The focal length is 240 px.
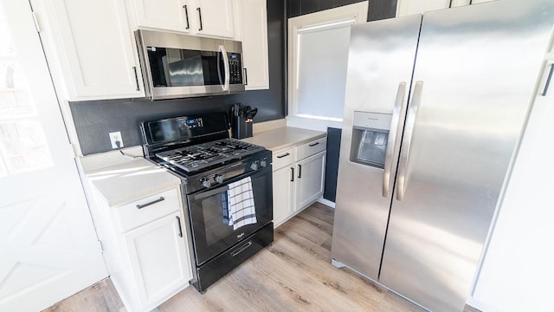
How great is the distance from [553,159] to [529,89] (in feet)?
1.61

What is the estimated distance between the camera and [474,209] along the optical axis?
128cm

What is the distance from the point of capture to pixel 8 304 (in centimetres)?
152

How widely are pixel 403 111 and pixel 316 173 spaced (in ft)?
4.90

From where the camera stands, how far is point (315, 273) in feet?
6.39

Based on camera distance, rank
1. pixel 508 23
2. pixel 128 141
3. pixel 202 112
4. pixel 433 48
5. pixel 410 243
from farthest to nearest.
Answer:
pixel 202 112, pixel 128 141, pixel 410 243, pixel 433 48, pixel 508 23

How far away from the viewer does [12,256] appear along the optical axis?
150 centimetres

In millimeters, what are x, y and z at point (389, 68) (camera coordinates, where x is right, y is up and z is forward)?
(648, 503, 1382)

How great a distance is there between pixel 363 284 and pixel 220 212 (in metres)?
1.22

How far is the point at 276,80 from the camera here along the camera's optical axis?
2.91 m

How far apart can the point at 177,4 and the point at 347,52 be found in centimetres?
161

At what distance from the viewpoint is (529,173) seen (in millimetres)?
1335

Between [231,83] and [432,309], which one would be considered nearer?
[432,309]

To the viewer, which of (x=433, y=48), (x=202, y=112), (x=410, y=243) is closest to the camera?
(x=433, y=48)

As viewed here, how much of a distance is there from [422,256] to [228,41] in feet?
6.89

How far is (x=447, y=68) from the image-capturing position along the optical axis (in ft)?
3.97

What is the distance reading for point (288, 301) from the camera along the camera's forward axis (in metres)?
1.71

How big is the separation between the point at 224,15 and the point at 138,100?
37.5 inches

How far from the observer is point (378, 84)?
4.71ft

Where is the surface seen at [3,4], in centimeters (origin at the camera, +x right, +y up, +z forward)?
(-147, 81, 129)

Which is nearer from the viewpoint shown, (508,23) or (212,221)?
(508,23)

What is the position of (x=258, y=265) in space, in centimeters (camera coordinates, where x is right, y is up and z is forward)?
(-16, -93, 203)
